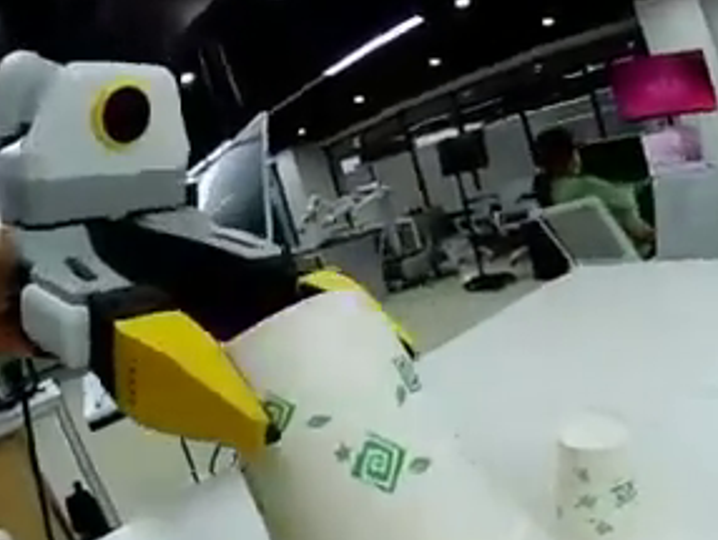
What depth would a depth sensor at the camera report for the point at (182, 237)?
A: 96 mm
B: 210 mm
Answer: B
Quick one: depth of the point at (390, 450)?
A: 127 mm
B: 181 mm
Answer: A
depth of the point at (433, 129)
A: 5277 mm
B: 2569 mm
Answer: A
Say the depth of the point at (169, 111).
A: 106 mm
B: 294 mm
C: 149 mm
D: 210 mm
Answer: D
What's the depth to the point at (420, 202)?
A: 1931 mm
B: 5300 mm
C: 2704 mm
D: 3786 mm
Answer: B
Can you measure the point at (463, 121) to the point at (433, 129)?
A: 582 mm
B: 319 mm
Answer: B
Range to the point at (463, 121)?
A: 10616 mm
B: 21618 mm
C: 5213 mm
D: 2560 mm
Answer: C
